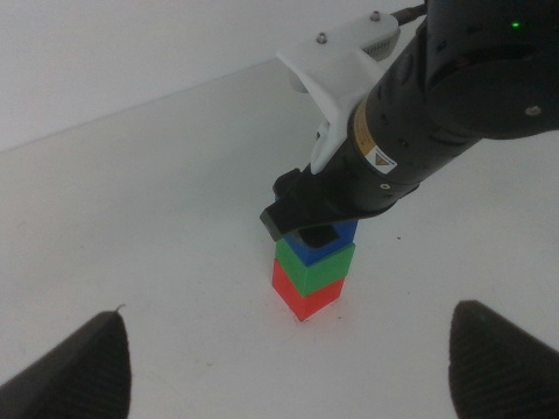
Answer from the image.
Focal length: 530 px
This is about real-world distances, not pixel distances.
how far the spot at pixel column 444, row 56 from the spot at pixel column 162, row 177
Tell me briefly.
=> Close to 47.3 centimetres.
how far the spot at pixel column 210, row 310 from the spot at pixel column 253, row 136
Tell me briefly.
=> Close to 25.2 centimetres.
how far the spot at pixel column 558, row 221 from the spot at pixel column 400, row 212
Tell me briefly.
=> Close to 18.2 centimetres.
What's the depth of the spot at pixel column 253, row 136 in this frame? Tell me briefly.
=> Its depth is about 68.0 centimetres.
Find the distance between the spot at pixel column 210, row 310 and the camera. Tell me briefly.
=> 52.3 centimetres, roughly.
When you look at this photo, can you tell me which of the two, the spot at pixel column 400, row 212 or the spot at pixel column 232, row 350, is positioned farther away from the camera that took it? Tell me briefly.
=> I think the spot at pixel column 400, row 212.
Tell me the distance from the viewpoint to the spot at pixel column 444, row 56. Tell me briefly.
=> Looks like 19.9 centimetres.
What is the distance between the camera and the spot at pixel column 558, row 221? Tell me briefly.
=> Roughly 61.6 centimetres.
